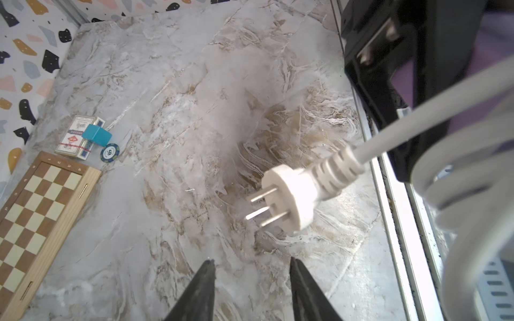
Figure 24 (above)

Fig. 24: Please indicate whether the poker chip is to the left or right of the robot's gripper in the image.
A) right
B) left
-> B
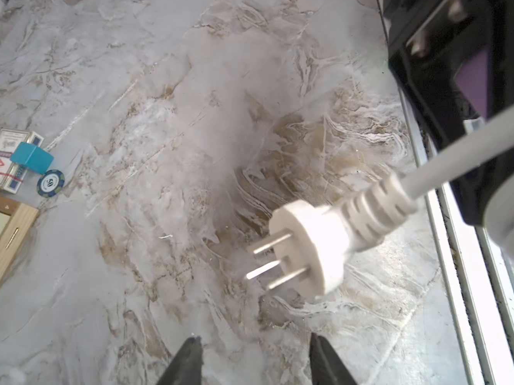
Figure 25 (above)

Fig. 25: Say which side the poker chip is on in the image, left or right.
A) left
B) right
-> A
